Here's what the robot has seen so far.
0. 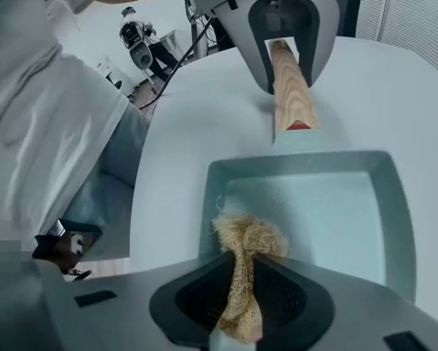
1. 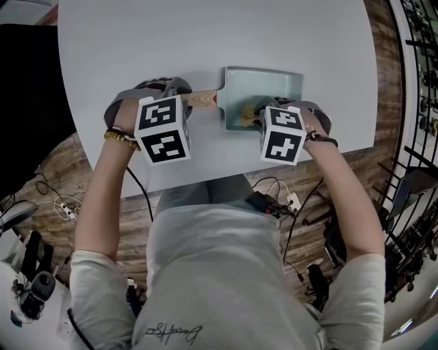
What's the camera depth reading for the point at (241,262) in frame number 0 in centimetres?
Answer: 7.5 centimeters
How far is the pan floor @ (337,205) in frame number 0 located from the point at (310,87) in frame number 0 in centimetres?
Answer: 16.9 centimeters
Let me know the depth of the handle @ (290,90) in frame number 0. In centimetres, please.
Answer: 10.4 centimeters
